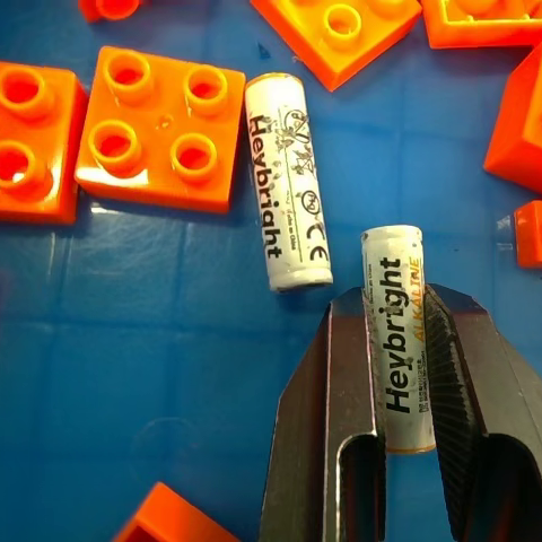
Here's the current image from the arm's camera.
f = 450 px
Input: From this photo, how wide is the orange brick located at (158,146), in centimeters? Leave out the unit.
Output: 3.1
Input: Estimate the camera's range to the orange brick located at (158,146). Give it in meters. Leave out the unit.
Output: 0.095
